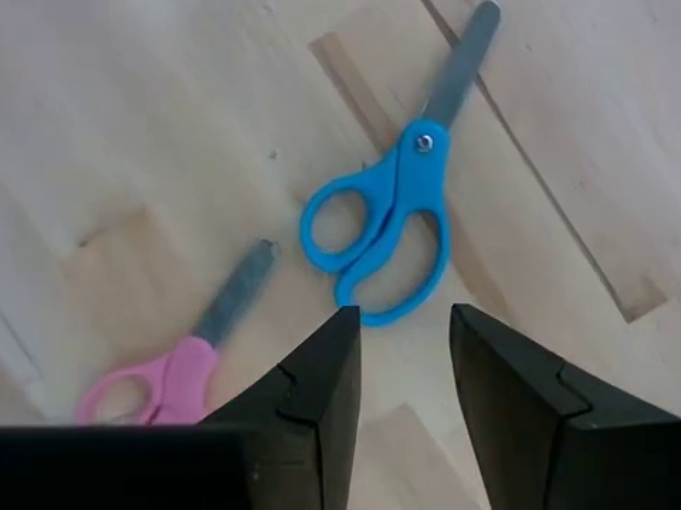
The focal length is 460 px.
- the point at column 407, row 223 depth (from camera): 18cm
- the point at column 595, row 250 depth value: 17cm
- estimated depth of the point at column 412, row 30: 17cm
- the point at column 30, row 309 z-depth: 20cm
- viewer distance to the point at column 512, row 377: 7cm
